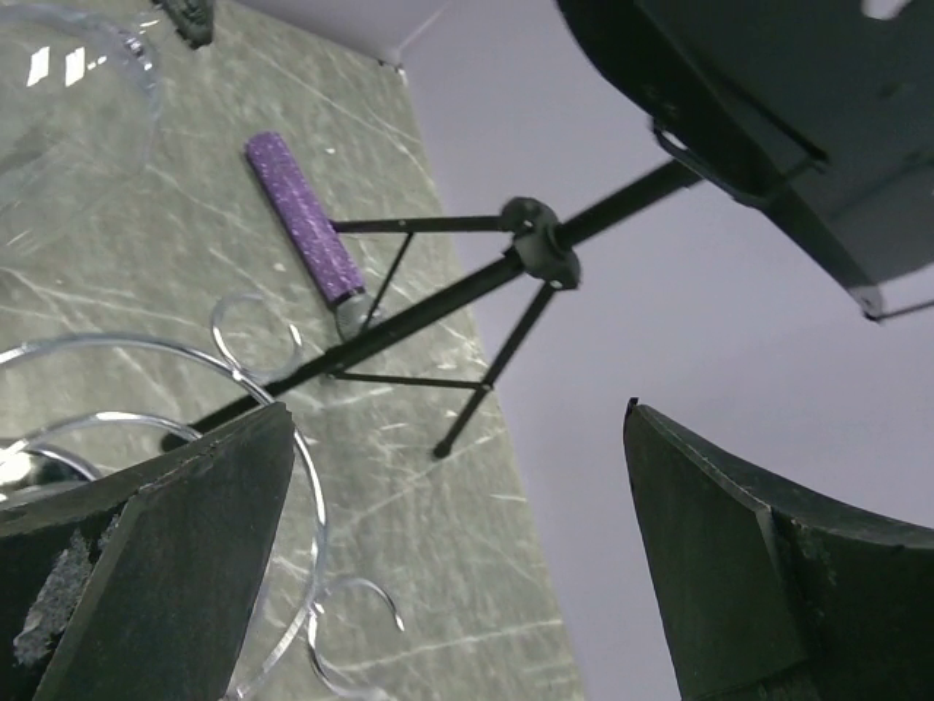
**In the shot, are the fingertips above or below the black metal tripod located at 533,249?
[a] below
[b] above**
[a] below

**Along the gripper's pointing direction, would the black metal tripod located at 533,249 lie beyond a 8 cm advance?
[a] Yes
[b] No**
[a] Yes

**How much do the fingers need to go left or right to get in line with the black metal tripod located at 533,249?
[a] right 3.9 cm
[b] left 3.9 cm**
[a] right 3.9 cm

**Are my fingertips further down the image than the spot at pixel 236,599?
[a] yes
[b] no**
[b] no

